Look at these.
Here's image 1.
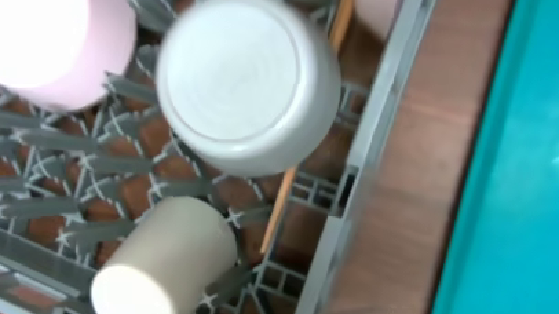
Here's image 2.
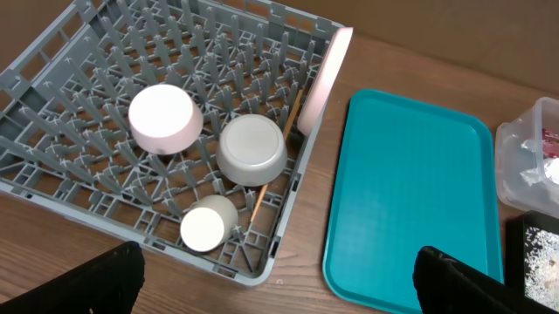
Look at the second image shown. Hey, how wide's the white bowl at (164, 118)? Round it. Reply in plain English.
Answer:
The width across the white bowl at (164, 118) works out to 10 cm.
